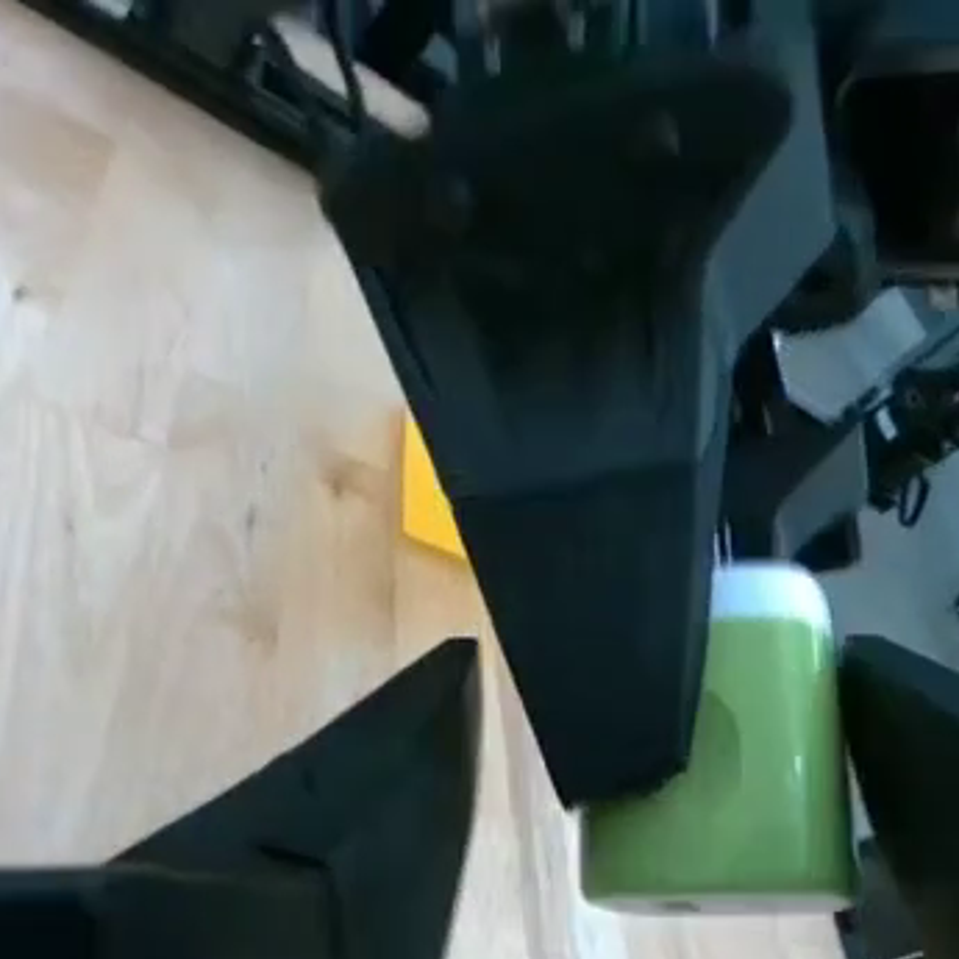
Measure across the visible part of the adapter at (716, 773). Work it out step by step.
Actual size ~ 2.9 cm
Opposite edges: (711, 620), (721, 911)
Size in the image = sqrt((721 - 711)**2 + (911 - 620)**2) = 291 px
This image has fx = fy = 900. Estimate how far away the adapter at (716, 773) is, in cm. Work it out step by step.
Distance from the camera = focal length * actual size / size in the image = 900 * 2.9 / 291 = 9.0 cm
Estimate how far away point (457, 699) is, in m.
0.089
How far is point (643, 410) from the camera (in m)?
0.094
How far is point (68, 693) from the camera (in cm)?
24.5
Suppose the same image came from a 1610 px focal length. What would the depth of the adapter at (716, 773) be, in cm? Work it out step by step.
Distance from the camera = focal length * actual size / size in the image = 1610 * 2.9 / 291 = 16.0 cm
